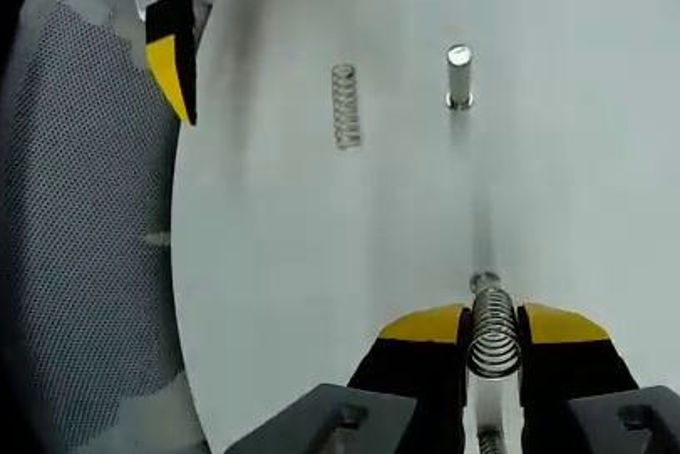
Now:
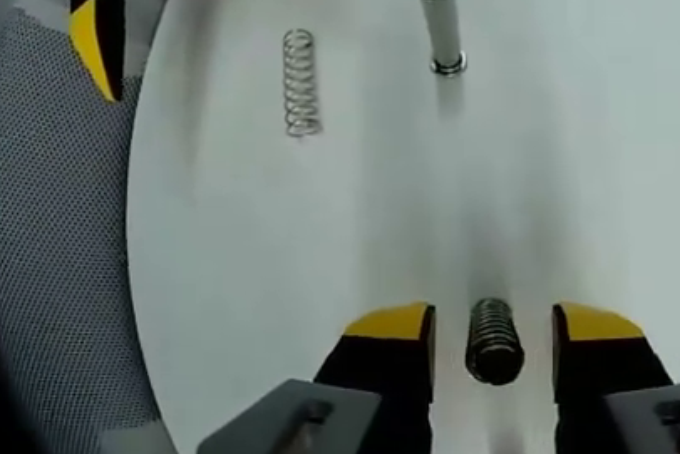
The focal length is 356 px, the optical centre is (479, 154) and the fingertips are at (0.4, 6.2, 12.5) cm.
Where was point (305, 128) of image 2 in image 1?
[349, 142]
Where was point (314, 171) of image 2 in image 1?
[354, 178]
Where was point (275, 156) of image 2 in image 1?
[322, 163]
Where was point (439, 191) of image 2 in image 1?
[448, 208]
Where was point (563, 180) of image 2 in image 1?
[543, 201]
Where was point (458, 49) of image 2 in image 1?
[468, 91]
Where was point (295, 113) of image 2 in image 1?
[342, 129]
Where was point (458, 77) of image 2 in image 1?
[466, 112]
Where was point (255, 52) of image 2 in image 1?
[299, 66]
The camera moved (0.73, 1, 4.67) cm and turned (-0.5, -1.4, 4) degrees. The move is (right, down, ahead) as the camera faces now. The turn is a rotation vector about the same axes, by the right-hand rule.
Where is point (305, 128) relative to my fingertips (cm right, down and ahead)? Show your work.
Same point in image 1: (349, 142)
Lens distortion: too large to triangulate
Depth ≈ 14.9 cm
Right of the camera ≈ -8.0 cm
Down from the camera ≈ -1.2 cm
Offset = (right, down, depth) - fingertips = (-8.0, -1.2, 14.9) - (0.4, 6.2, 12.5) = (-8.4, -7.4, 2.4) cm
Between the fingers? no
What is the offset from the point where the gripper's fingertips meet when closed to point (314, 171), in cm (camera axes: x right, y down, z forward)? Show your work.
Same point in image 1: (354, 178)
Lens distortion: too large to triangulate
Depth ≈ 14.5 cm
Right of the camera ≈ -7.3 cm
Down from the camera ≈ 0.8 cm
Offset = (right, down, depth) - fingertips = (-7.3, 0.8, 14.5) - (0.4, 6.2, 12.5) = (-7.7, -5.4, 2.0) cm
Between the fingers? no
